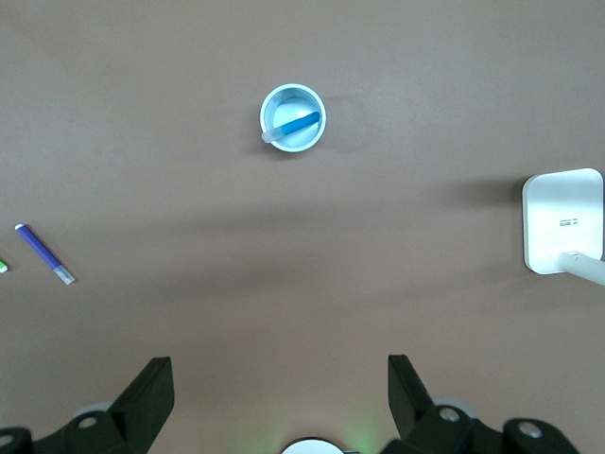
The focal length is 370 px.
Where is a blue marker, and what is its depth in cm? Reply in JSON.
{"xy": [28, 235], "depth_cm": 63.3}
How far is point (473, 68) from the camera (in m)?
0.566
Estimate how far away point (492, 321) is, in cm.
64.8
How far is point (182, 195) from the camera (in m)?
0.620
